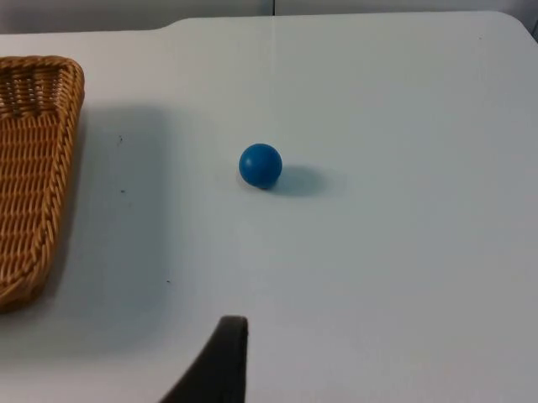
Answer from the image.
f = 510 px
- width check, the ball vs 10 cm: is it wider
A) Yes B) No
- B)
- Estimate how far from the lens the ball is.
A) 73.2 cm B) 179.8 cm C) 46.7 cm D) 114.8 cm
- C)
